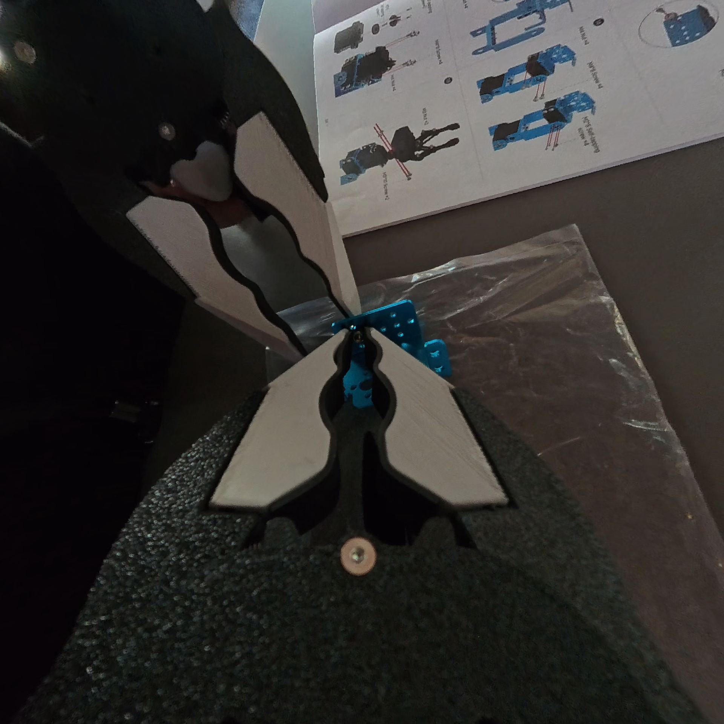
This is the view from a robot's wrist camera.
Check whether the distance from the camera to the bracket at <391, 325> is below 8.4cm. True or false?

False.

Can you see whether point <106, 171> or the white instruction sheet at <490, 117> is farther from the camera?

The white instruction sheet at <490, 117>.

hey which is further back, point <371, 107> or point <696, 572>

Point <371, 107>.

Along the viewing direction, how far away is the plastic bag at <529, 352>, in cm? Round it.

14cm.

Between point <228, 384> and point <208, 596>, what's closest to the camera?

Point <208, 596>.

